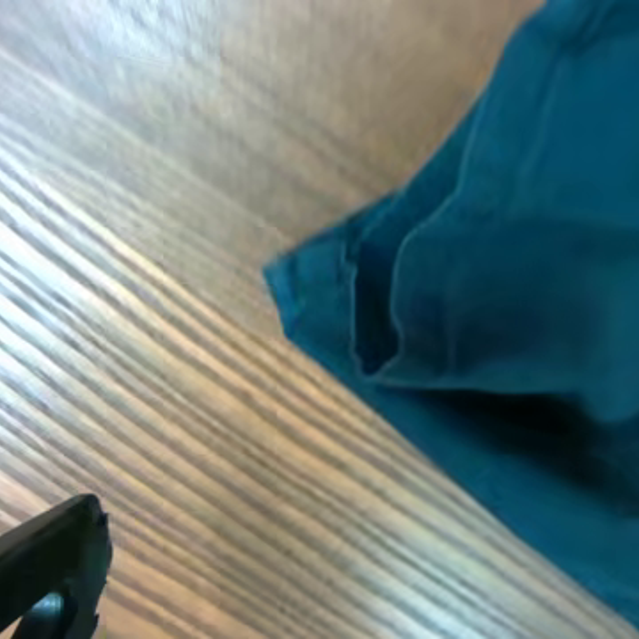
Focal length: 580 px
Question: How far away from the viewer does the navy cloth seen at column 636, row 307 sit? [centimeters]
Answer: 17.9

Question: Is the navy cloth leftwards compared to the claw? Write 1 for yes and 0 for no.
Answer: 0

